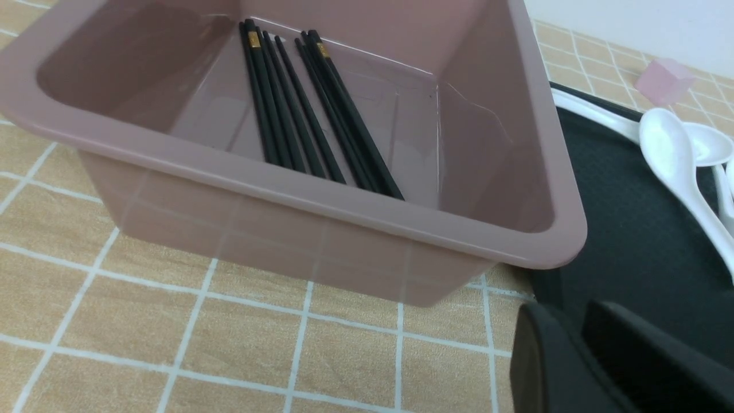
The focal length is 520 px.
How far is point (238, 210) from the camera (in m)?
0.20
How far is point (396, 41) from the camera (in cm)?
42.6
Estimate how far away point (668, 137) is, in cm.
42.2
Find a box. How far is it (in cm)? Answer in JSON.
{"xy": [321, 201], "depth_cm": 17.5}
